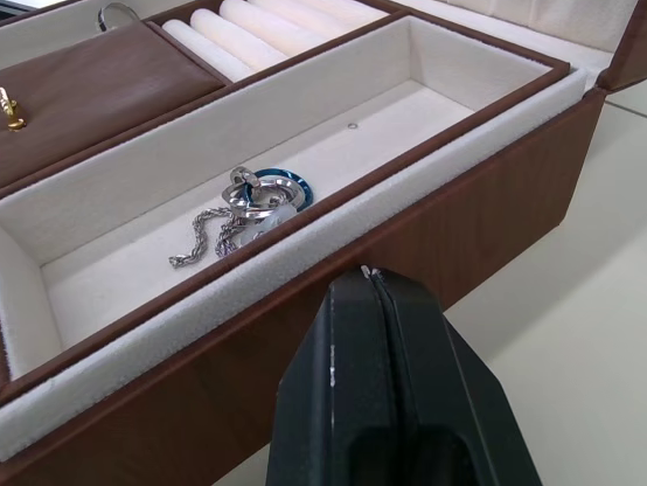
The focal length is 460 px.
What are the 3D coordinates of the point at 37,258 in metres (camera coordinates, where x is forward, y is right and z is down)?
(0.130, -0.081, 0.005)

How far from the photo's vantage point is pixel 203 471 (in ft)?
0.352

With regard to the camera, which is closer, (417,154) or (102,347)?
(102,347)

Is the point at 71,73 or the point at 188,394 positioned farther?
the point at 71,73

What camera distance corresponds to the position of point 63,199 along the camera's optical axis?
12.3 cm

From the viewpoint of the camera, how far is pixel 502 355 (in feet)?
0.418

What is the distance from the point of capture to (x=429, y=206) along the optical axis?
0.334 ft

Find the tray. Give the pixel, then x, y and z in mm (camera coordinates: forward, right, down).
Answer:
(101, 82), at (151, -74, -53)

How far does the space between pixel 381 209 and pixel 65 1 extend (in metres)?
0.217

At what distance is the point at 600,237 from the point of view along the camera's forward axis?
0.496ft

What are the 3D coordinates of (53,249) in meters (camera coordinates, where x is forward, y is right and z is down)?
(0.131, -0.077, 0.002)

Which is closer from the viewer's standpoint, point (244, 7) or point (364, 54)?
point (364, 54)

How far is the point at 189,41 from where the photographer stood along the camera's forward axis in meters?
0.172

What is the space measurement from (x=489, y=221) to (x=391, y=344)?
0.224ft

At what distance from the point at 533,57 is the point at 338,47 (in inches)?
2.36

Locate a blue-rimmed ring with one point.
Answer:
(268,189)

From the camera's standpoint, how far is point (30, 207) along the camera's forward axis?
0.119 meters

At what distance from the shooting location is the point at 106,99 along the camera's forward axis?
0.142 m

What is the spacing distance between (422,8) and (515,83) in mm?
57
